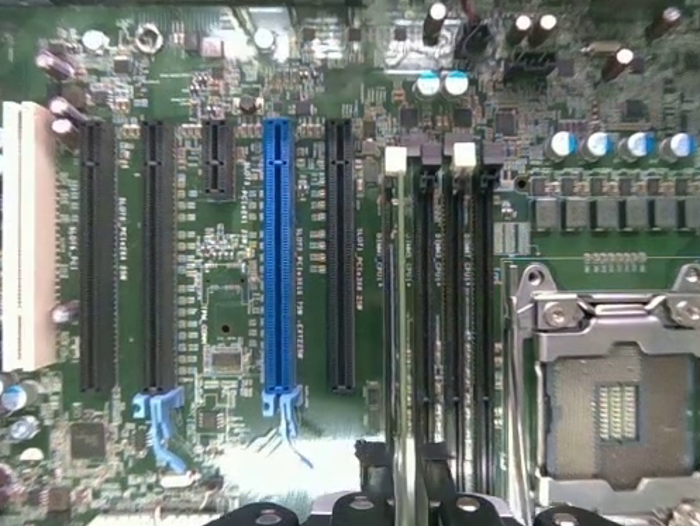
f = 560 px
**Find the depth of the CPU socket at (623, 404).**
about 7.3 inches

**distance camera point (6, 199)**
about 7.1 inches

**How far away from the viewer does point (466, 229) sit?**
about 7.4 inches

